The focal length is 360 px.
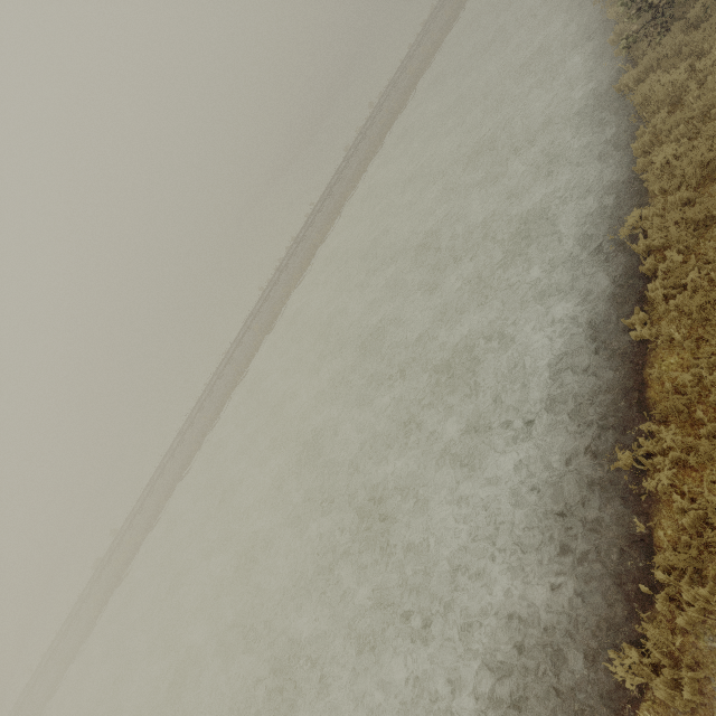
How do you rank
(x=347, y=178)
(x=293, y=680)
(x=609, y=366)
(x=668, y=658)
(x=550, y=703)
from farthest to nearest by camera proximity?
(x=347, y=178)
(x=293, y=680)
(x=609, y=366)
(x=550, y=703)
(x=668, y=658)

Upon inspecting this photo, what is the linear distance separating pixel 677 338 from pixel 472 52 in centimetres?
2529

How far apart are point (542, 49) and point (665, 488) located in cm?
1963

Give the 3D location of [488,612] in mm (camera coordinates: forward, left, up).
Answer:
(7242, -2637, -5149)

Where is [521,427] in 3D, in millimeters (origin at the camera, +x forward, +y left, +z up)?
(8555, -3916, -1671)

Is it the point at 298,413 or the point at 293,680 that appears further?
the point at 298,413

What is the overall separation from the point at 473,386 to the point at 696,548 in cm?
567

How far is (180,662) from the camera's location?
15273 millimetres

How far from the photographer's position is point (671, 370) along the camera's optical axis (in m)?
6.68

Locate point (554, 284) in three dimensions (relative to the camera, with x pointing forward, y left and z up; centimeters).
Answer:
(978, -536, 200)

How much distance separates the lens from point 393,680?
320 inches

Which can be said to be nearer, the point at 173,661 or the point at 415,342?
the point at 415,342

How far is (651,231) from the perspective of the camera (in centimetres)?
794

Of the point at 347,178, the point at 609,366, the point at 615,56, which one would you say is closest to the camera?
the point at 609,366

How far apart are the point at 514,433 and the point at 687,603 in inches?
158

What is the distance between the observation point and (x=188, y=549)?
66.5 ft

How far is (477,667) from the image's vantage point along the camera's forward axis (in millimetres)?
6949

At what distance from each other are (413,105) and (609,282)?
1001 inches

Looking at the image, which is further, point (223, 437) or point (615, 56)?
point (223, 437)

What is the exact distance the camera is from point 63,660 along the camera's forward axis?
24.0 metres

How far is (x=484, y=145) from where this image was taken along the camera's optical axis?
16.3 meters

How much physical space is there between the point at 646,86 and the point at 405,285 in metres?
9.30
